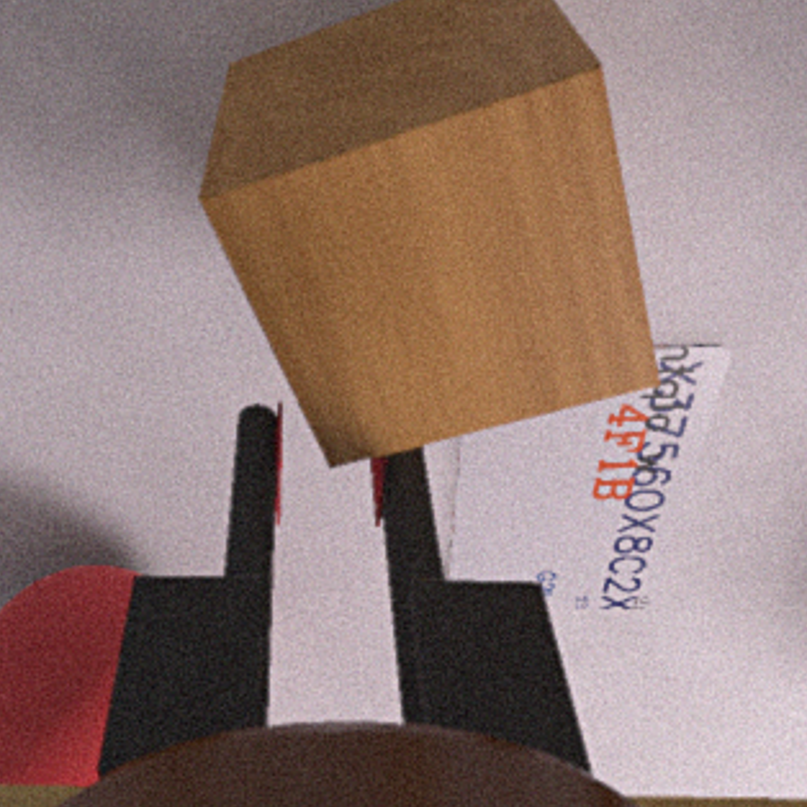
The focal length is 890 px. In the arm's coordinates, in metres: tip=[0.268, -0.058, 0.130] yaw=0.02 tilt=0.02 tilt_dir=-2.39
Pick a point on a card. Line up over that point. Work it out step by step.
Card: pixel (587, 489)
Going straight down, the gripper lands at: (325, 319)
Error right in the image ≈ 0.062 m
Error up in the image ≈ -0.047 m
Image right, in the arm's axes = (cos(yaw), sin(yaw)) = (cos(0.02), sin(0.02)) = (1.000, 0.020)
Image up, in the arm's axes = (-sin(yaw), cos(yaw)) = (-0.020, 1.000)
Move = error right × image right + error up × image up = 0.062 × (1.000, 0.020) + (-0.047) × (-0.020, 1.000) = (0.063, -0.046) m
Goal = tip + move = (0.268, -0.058) + (0.063, -0.046) = (0.331, -0.104) m
Distance to move = √(0.063² + (-0.046)²) = 0.078 m
Lined up already (within 0.02 m)? 0.078 ≥ 0.02, so no
